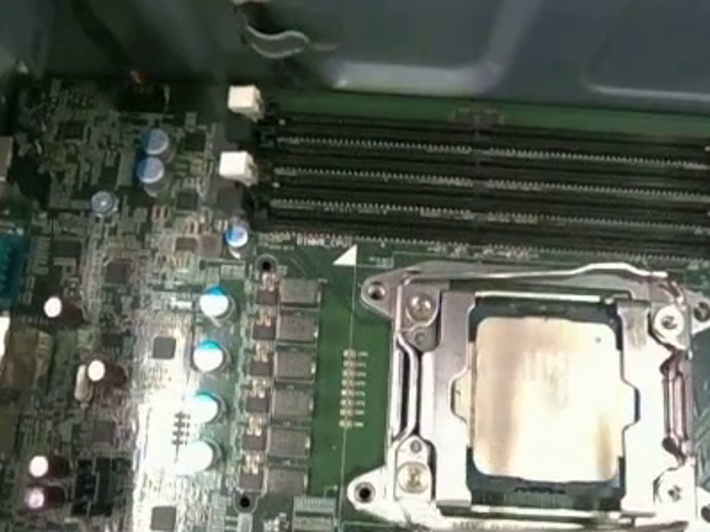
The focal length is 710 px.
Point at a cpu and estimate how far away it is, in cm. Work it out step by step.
Pixel: (550, 397)
Edge pixels: (549, 317), (549, 481)
Apparent size = 481 − 317 = 164 px
Real size ≈ 4.4 cm
Distance from the camera = focal length × real size / apparent size = 710 × 4.4 / 164 = 19.0 cm
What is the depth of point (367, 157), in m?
0.212
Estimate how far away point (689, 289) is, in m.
0.207
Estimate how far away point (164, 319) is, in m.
0.203
